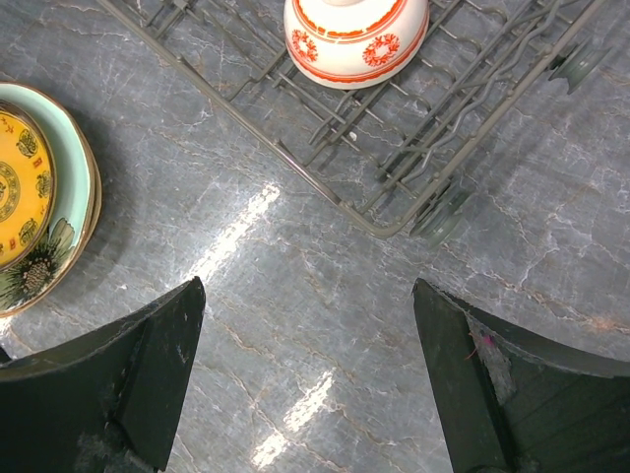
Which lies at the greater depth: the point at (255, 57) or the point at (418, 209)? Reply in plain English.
Between the point at (255, 57) and the point at (418, 209), the object deeper in the scene is the point at (255, 57).
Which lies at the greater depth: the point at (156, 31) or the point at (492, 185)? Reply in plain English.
Between the point at (156, 31) and the point at (492, 185), the object deeper in the scene is the point at (156, 31).
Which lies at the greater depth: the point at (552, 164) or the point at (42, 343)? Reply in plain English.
Between the point at (552, 164) and the point at (42, 343), the object deeper in the scene is the point at (42, 343).
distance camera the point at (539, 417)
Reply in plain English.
The point at (539, 417) sits 69 mm from the camera.
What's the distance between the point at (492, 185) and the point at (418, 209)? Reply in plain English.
The 3D distance between the point at (492, 185) and the point at (418, 209) comes to 116 mm.
